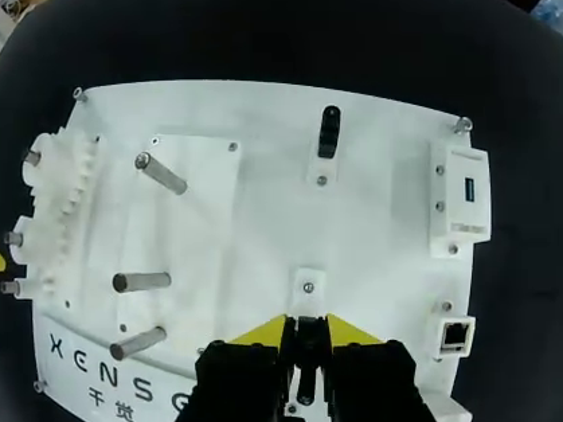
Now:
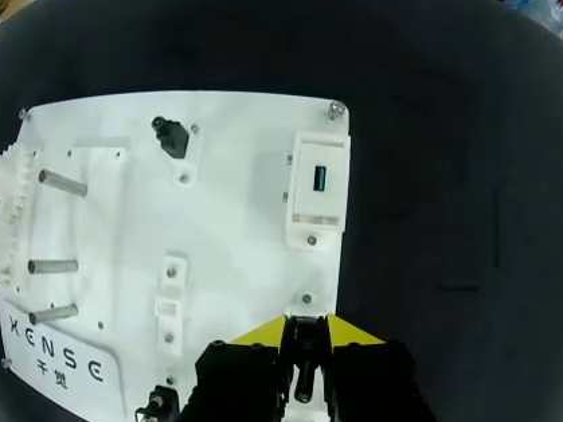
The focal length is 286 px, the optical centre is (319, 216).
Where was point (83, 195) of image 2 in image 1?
[181, 193]
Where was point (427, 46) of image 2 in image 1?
[511, 70]
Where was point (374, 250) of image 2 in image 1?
[489, 257]
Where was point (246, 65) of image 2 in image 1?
[364, 69]
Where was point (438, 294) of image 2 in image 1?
[532, 296]
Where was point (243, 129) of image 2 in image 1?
[379, 135]
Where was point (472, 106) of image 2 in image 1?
[548, 128]
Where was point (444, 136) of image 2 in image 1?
[532, 154]
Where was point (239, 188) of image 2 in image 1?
[382, 195]
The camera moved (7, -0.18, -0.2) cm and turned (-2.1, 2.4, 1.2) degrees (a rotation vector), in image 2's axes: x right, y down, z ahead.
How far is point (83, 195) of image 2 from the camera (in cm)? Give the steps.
Match in image 1: (181, 193)
Lens distortion: too large to triangulate
Depth by eye ≈ 13.5 cm
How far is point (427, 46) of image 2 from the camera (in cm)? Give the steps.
Match in image 1: (511, 70)
Lens distortion: too large to triangulate
Depth by eye ≈ 18.4 cm
